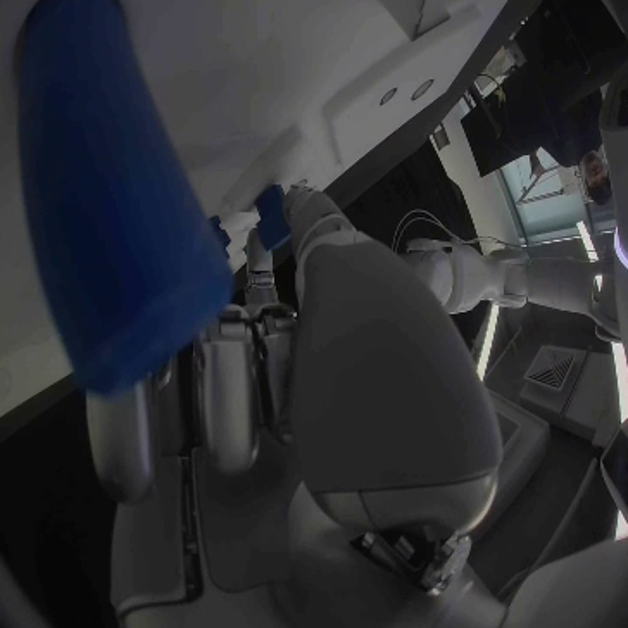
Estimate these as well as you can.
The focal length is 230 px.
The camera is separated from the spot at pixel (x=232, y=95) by 61 millimeters.
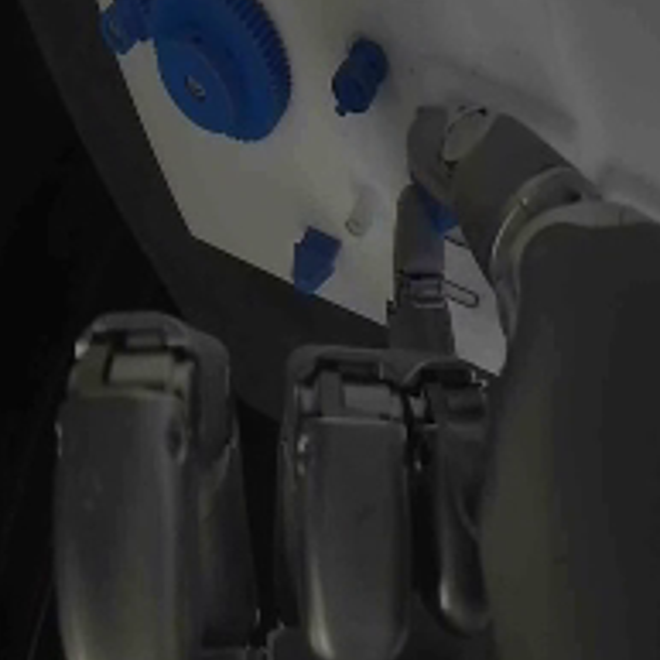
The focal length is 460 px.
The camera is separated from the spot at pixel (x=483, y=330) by 227 millimeters.
